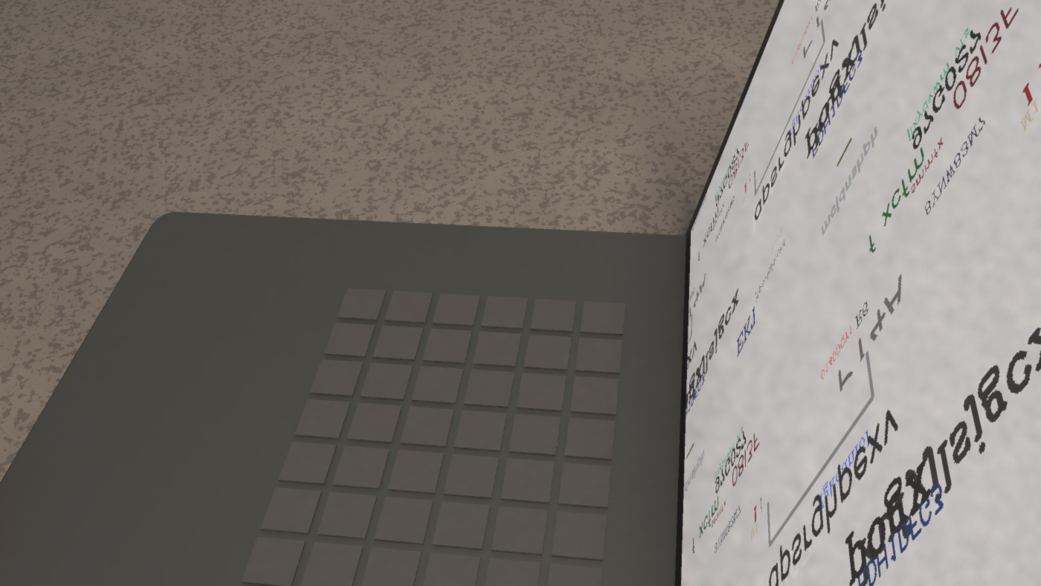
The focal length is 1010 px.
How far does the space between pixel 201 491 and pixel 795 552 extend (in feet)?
0.694

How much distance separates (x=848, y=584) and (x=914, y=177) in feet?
0.249

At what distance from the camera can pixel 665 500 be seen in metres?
0.329

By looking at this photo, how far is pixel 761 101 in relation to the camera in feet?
1.092

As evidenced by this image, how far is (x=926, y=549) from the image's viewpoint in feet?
0.507

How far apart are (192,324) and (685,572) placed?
8.49 inches

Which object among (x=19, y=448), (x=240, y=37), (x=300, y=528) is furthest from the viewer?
(x=240, y=37)

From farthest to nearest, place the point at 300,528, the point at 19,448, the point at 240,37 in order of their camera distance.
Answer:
the point at 240,37 → the point at 19,448 → the point at 300,528

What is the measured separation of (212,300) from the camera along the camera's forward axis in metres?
0.407

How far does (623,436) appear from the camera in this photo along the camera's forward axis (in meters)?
0.348

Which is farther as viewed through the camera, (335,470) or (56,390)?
(56,390)

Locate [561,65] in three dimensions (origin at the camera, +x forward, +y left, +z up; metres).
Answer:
(0.535, -0.021, 0.120)

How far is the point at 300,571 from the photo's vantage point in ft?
1.044

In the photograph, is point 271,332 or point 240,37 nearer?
point 271,332

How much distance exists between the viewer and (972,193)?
165 mm

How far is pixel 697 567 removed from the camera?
284 mm

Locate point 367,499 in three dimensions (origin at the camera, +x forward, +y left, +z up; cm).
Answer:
(33.5, 5.0, -6.8)

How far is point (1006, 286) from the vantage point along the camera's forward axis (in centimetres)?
14.8

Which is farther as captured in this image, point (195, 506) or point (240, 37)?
point (240, 37)

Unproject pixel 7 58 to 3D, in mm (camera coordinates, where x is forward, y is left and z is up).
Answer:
(574, 290, 133)

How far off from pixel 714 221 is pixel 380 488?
150mm

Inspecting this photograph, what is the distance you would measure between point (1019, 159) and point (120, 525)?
292 mm

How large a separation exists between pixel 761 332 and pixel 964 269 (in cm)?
11.1
